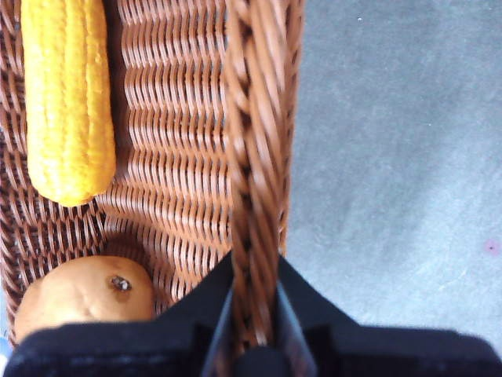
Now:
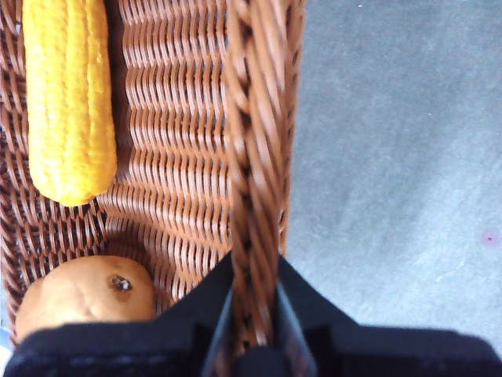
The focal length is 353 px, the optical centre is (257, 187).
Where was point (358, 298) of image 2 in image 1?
[361, 308]
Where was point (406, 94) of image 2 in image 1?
[406, 105]
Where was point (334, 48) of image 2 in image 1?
[334, 60]
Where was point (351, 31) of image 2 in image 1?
[350, 43]
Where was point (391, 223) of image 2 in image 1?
[393, 232]
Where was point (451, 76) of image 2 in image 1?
[450, 87]
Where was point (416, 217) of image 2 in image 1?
[418, 226]
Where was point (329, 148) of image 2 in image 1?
[330, 159]
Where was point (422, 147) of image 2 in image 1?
[422, 157]
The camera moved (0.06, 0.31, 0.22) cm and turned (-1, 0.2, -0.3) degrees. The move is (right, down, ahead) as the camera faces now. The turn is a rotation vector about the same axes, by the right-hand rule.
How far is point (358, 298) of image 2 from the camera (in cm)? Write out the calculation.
Match in image 1: (361, 308)
Lens distortion: small
With the camera's turn undone = (361, 308) rotated by (1, -0.2, 0.3) degrees = (358, 302)
Parallax in y = 302 - 298 = 4 px, too small to triangulate
Depth: about 28.0 cm
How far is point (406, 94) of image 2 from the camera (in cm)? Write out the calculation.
Match in image 1: (406, 105)
Lens distortion: small
With the camera's turn undone = (406, 105) rotated by (1, -0.2, 0.3) degrees = (406, 99)
Parallax in y = 99 - 94 = 5 px, too small to triangulate
Depth: about 25.1 cm
